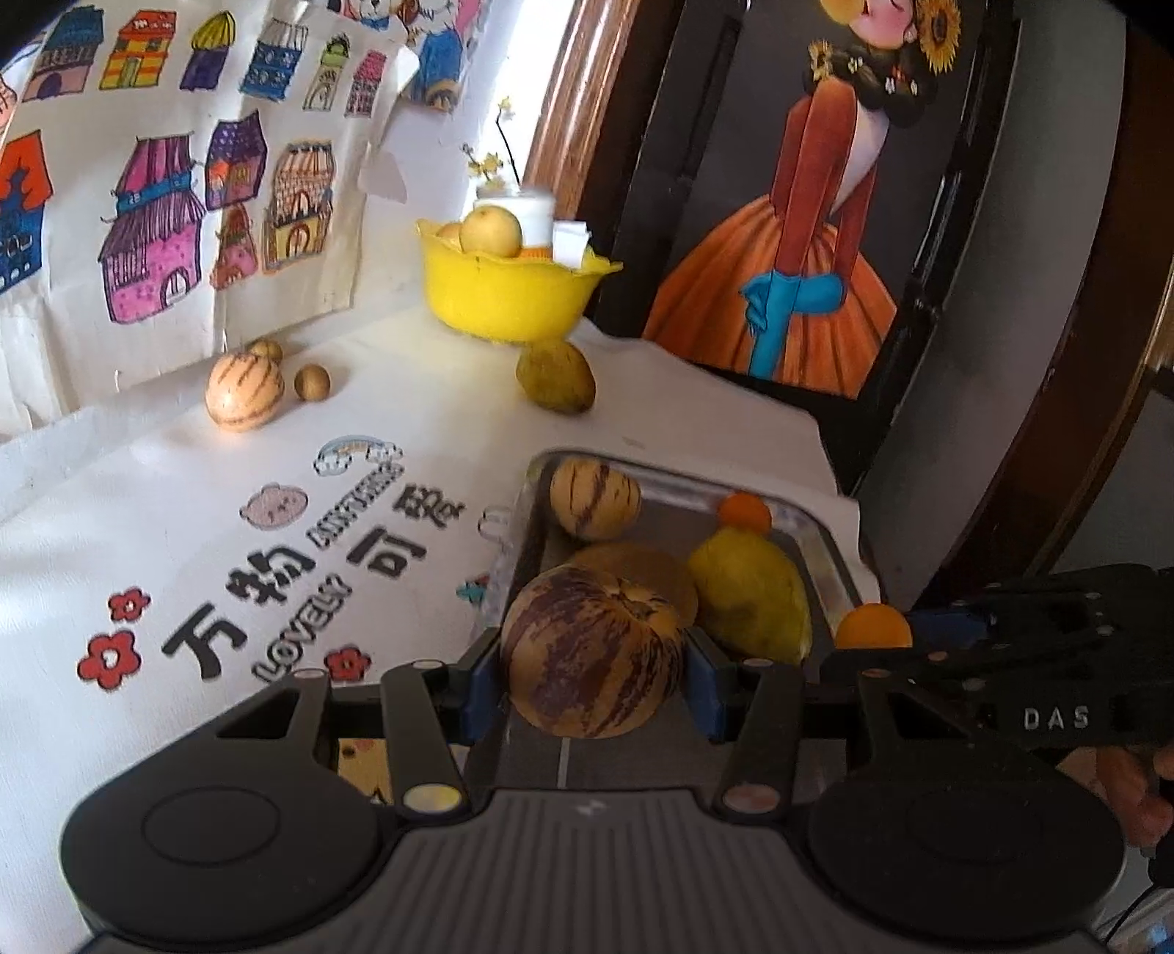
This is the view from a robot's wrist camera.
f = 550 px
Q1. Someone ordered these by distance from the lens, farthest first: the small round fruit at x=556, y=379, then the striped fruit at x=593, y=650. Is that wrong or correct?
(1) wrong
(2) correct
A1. 2

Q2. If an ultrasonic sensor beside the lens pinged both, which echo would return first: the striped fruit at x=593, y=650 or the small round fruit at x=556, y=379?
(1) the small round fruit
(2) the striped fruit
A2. 2

